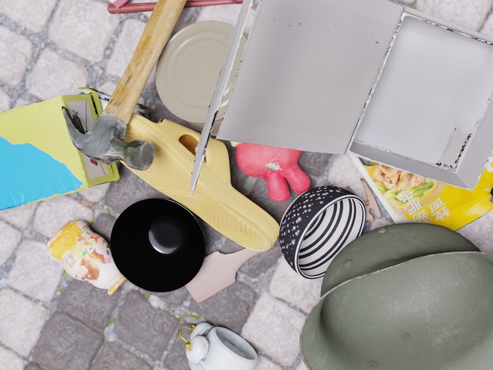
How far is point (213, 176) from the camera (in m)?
0.67
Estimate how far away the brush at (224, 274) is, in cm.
76.6
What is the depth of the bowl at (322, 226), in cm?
71.2
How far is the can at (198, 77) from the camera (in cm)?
69.0
